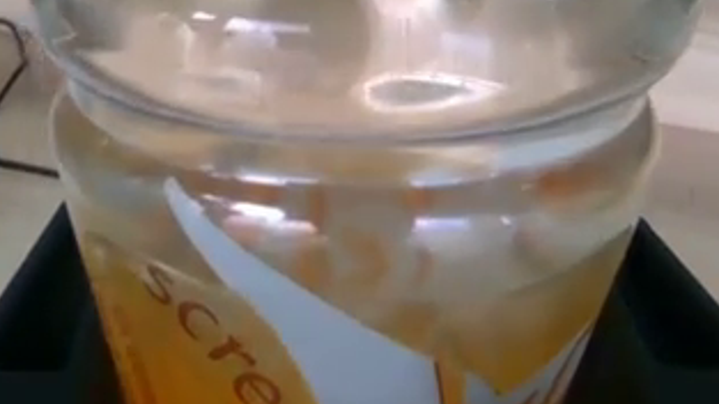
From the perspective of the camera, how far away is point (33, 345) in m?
0.083

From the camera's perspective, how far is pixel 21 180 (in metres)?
0.504

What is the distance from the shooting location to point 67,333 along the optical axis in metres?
0.086

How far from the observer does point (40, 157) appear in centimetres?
52.7
